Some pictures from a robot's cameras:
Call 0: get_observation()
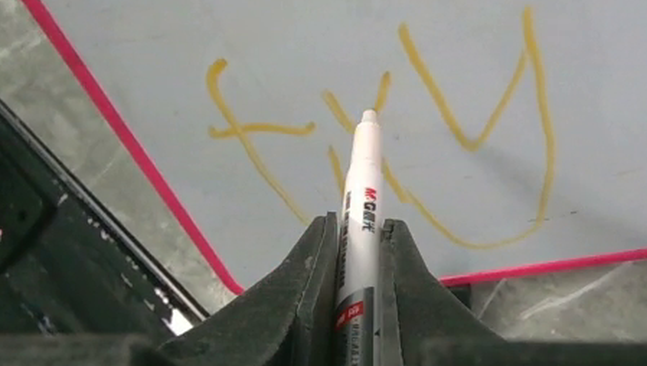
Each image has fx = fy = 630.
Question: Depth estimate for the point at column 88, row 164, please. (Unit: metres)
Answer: 0.395 m

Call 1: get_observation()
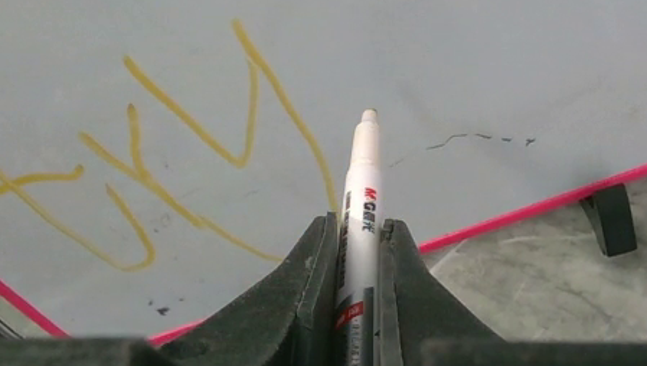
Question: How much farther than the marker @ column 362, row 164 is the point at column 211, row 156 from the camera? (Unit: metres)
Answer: 0.086 m

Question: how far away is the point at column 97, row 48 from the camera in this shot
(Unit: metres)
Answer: 0.216 m

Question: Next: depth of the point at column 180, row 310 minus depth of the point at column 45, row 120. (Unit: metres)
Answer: 0.065 m

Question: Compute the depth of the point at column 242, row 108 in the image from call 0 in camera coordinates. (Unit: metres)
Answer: 0.228 m

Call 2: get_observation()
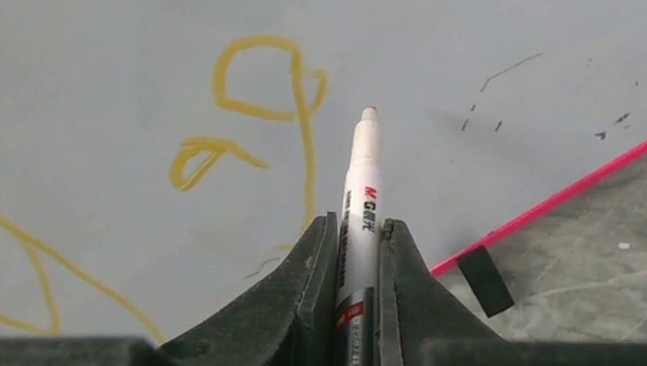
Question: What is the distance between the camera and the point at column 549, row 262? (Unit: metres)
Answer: 0.268 m

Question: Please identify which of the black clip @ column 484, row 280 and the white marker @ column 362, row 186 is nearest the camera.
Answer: The white marker

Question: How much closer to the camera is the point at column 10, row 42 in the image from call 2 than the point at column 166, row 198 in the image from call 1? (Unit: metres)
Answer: 0.082 m

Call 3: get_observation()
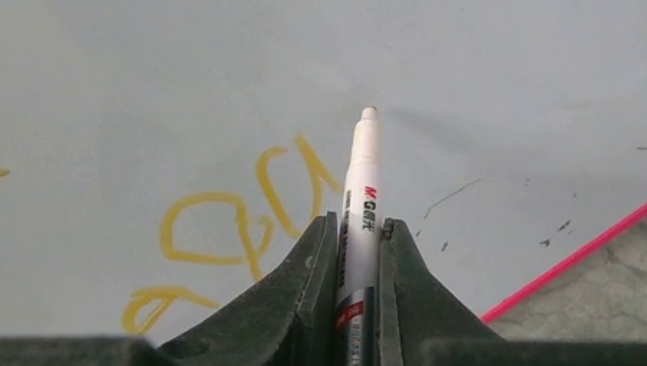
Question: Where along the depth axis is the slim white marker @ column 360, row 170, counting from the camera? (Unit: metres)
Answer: 0.159 m

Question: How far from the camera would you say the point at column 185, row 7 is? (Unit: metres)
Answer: 0.162 m

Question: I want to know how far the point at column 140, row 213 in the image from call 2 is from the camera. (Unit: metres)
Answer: 0.213 m

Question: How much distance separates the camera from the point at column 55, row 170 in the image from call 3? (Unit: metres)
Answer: 0.178 m

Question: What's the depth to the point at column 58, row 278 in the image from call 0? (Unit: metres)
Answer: 0.382 m

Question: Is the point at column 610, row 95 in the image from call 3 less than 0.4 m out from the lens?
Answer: Yes

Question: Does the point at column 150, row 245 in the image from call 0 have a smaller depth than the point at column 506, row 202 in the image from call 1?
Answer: No

